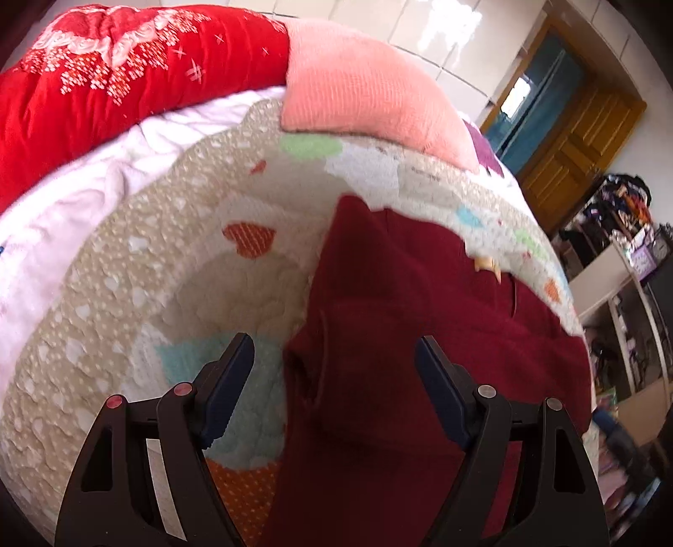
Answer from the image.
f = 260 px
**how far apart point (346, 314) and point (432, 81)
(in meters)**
About 0.487 m.

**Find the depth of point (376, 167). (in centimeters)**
About 33.3 cm.

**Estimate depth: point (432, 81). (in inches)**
About 14.5 in.

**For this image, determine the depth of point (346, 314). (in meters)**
About 0.159 m.

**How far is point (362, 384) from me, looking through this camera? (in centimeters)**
About 14.1 cm.

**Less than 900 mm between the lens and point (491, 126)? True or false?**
False.

